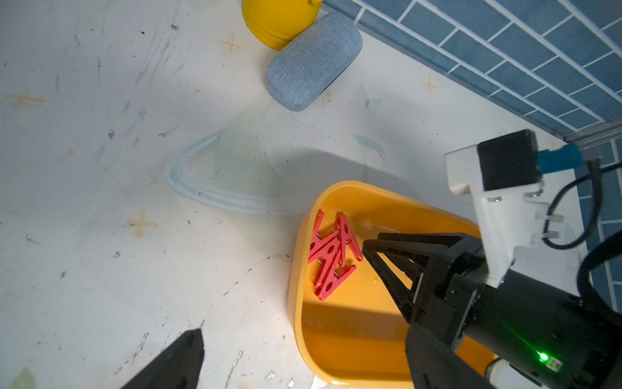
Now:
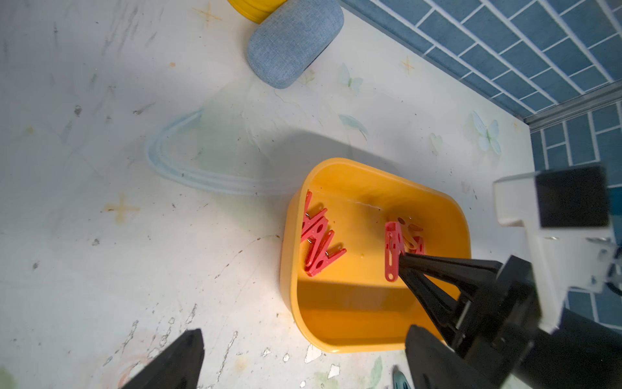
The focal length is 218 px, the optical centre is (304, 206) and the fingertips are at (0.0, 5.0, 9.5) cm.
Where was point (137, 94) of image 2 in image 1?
[163, 118]
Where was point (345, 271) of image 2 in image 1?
[356, 295]
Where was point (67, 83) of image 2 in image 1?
[104, 109]
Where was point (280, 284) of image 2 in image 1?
[287, 305]
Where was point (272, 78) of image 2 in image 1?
[289, 102]
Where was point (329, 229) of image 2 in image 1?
[340, 250]
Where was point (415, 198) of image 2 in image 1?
[433, 222]
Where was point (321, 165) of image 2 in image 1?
[333, 186]
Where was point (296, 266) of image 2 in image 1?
[303, 286]
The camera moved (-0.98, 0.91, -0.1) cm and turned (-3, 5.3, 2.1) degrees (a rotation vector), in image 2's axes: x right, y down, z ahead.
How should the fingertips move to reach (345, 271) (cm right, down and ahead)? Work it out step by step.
Match in image 1: (356, 295)
Lens distortion: small
Without the rotation = (356, 295) rotated by (3, -5.3, -2.1) degrees = (337, 279)
Parallax in x = 337 - 345 = -8 px, too small to triangulate
Estimated depth ~ 27.3 cm
Right of the camera ~ 5.1 cm
Down from the camera ~ 7.6 cm
From the fingertips = (right, down, depth) - fingertips = (5.1, 7.6, 27.3) - (0.0, 5.0, 9.5) = (5.1, 2.6, 17.8) cm
Between the fingers? no
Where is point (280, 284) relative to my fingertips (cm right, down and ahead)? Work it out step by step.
Match in image 1: (287, 305)
Lens distortion: small
Without the rotation = (287, 305) rotated by (3, -5.3, -2.1) degrees = (271, 293)
Parallax in x = 271 - 280 = -9 px, too small to triangulate
Estimated depth ~ 22.9 cm
Right of the camera ~ -2.5 cm
Down from the camera ~ 7.6 cm
From the fingertips = (right, down, depth) - fingertips = (-2.5, 7.6, 22.9) - (0.0, 5.0, 9.5) = (-2.5, 2.6, 13.4) cm
Between the fingers? no
